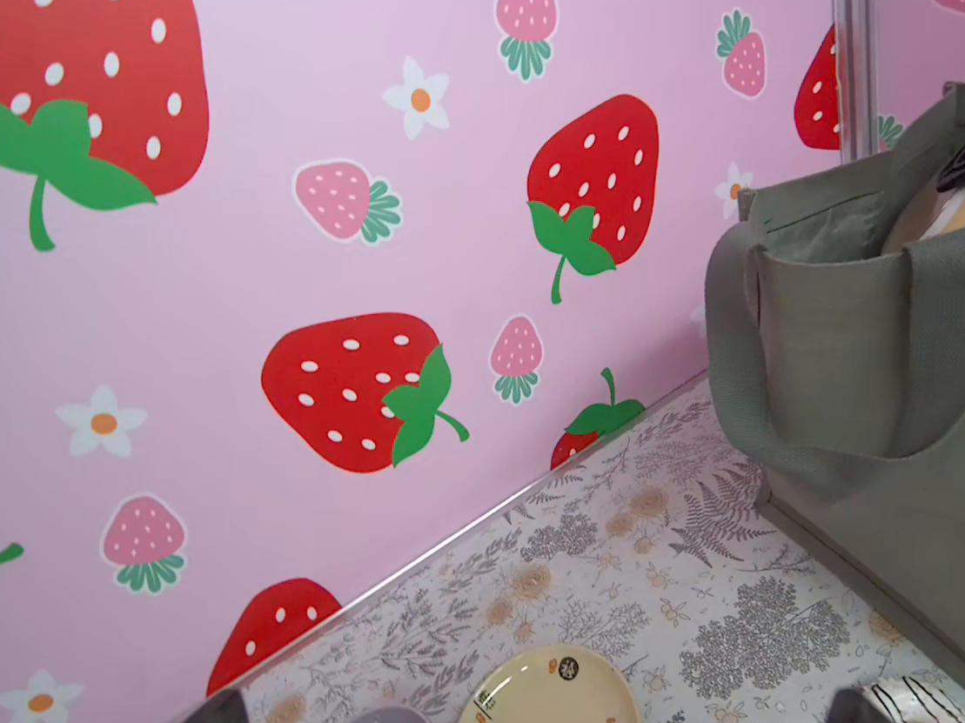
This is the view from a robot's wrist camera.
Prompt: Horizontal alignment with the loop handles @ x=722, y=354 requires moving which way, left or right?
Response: Right

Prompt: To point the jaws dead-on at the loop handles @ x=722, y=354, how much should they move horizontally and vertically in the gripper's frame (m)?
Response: 0.118 meters right, then 0.072 meters down

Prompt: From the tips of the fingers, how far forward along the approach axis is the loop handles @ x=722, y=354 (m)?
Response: 0.289 meters

